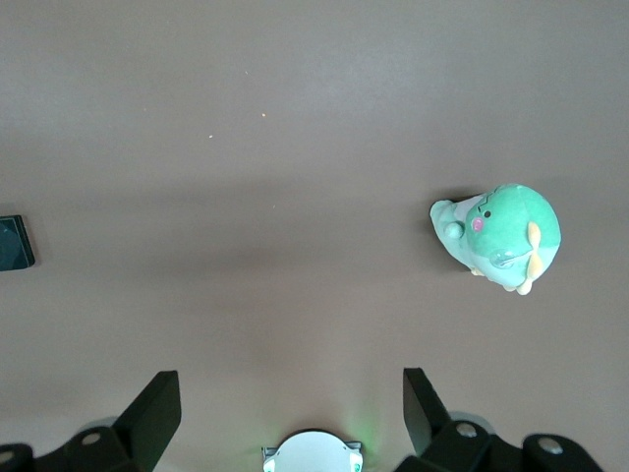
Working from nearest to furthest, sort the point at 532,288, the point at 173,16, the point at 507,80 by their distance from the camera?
the point at 173,16 < the point at 507,80 < the point at 532,288

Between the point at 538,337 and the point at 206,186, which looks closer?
the point at 206,186

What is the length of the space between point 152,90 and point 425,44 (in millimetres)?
386

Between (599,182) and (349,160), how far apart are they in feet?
1.288

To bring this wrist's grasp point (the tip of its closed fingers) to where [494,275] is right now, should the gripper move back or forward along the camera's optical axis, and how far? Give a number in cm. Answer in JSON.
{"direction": "forward", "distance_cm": 29.4}

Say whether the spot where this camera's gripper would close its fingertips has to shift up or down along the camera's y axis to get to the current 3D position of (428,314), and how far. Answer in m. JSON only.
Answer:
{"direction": "down", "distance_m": 0.070}

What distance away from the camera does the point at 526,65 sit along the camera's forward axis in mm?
535

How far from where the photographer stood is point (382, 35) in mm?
520

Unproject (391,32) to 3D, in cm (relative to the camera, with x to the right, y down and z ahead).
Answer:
(10.3, -28.1, 51.9)

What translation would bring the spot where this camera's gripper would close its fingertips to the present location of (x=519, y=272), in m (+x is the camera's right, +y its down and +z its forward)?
(0.245, -0.019, 0.273)

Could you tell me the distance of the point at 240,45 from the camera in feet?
1.699

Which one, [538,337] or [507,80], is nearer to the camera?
[507,80]

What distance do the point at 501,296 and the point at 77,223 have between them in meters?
0.695

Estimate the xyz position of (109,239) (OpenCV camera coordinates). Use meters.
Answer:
(-0.324, 0.003, 0.591)

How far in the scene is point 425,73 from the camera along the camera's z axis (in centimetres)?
53.5

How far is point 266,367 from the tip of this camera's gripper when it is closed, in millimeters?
534

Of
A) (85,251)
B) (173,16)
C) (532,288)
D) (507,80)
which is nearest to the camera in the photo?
(173,16)

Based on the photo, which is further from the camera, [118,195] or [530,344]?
[530,344]

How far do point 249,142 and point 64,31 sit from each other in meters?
0.281

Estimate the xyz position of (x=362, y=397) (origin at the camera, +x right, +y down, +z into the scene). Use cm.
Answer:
(8.3, 29.2, 69.0)

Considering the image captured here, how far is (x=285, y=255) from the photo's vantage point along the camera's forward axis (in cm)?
60.7

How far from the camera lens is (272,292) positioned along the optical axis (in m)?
0.625

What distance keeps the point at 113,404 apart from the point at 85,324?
16.5cm

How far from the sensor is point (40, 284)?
60.9cm

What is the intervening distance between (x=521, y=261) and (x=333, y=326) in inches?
12.74

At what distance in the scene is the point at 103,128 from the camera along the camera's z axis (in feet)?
1.783

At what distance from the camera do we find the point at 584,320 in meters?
0.658
